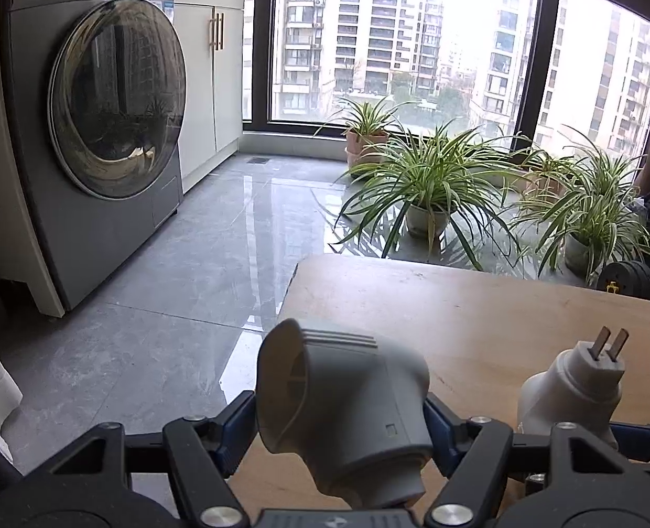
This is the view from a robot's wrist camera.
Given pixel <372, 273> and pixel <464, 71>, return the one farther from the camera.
pixel <464, 71>
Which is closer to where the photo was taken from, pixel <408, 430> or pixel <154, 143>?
pixel <408, 430>
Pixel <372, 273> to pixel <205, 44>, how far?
1240 millimetres
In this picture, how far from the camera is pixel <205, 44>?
1176 millimetres
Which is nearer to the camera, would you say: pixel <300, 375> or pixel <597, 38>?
pixel <300, 375>
